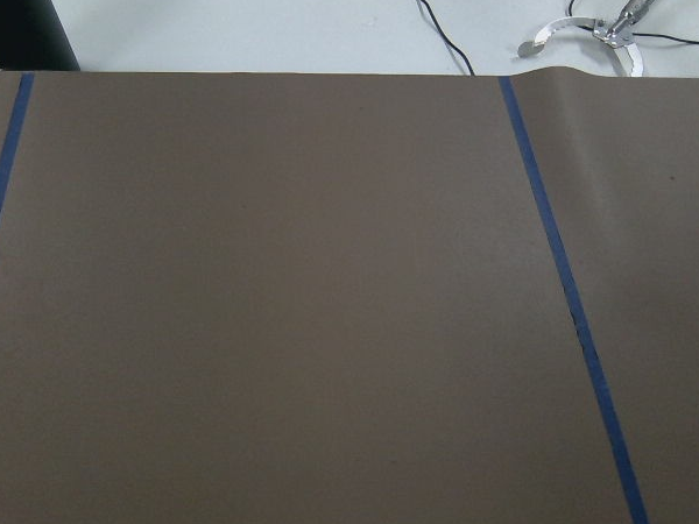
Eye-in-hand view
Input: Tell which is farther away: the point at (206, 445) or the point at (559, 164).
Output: point at (559, 164)
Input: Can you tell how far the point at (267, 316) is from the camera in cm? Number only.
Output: 35.7
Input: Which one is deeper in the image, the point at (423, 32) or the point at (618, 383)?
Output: point at (423, 32)
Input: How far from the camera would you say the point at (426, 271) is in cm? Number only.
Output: 38.5
